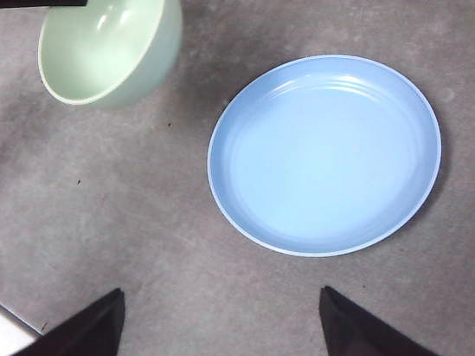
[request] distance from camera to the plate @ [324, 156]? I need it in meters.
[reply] around 0.364 m
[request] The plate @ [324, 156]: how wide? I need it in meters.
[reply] around 0.200 m
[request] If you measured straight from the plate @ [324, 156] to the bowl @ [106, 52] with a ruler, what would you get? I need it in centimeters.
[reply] around 22.3 cm
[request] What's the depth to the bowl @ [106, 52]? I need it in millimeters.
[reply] around 360 mm
